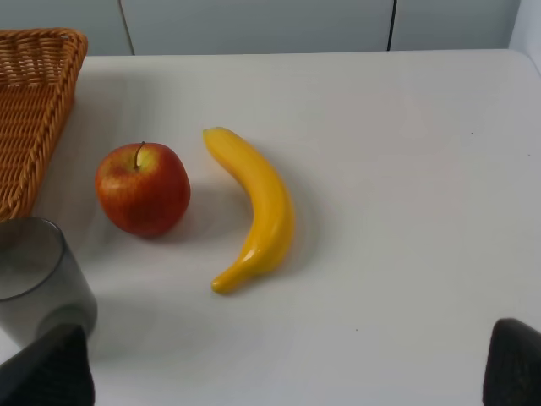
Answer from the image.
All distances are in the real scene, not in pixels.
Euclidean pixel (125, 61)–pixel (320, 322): 17 inches.
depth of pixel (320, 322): 16 inches.
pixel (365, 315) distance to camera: 16 inches.
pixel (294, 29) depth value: 29 inches.
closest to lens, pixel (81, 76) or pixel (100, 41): Pixel (81, 76).
